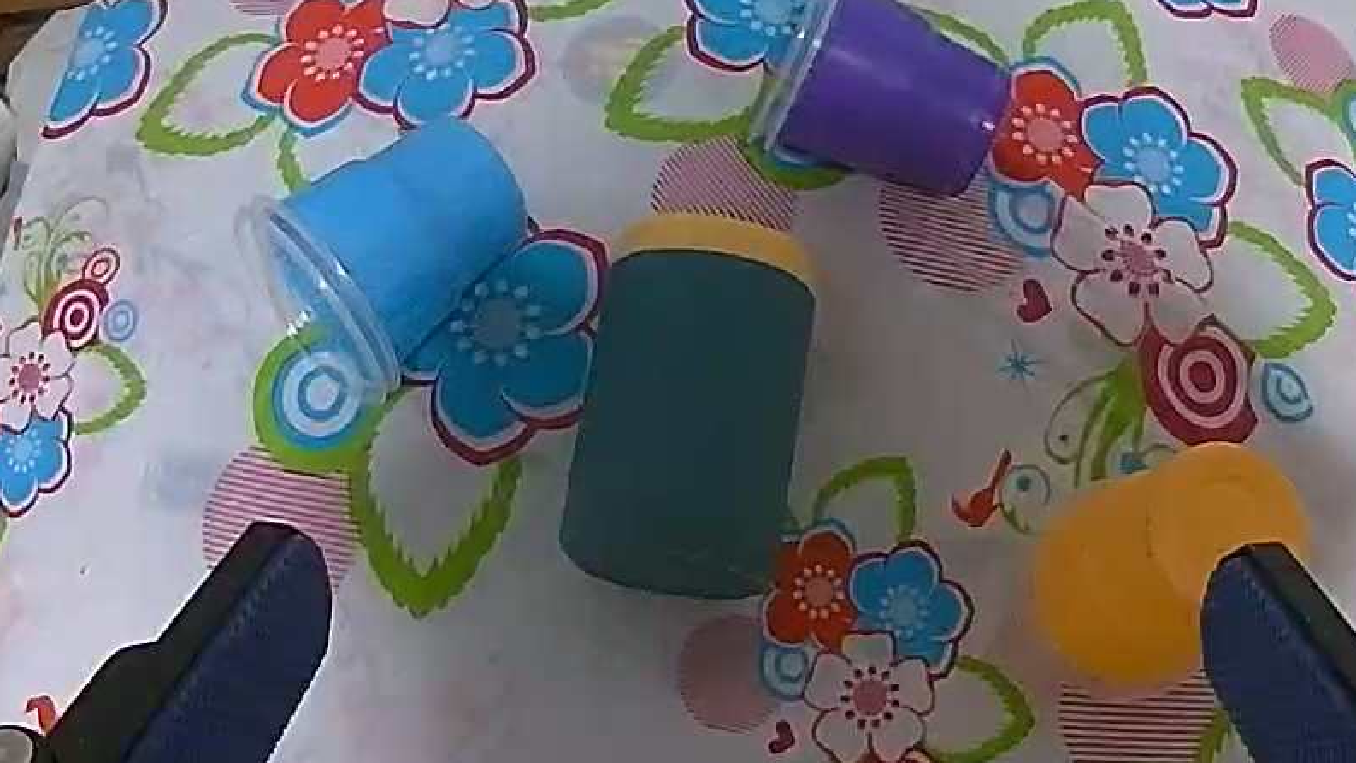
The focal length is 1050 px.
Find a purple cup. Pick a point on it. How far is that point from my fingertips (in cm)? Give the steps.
Where the fingertips would meet: at (756, 503), depth: about 13.1 cm
Purple cup: at (878, 93), depth: about 36.2 cm
Forward = object depth - fingertip depth = 36.2 - 13.1 = 23.1 cm
Right of the fingertips: about 4.2 cm
Down from the fingertips: about -8.2 cm
Straight-line distance = sqrt(forward^2 + right^2 + down^2) = sqrt(23.1^2 + 4.2^2 + (-8.2)^2) = 24.9 cm
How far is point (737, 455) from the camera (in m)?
0.30
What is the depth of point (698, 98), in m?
0.42
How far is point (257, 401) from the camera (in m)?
0.34
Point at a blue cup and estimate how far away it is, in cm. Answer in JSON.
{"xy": [373, 254], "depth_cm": 30.6}
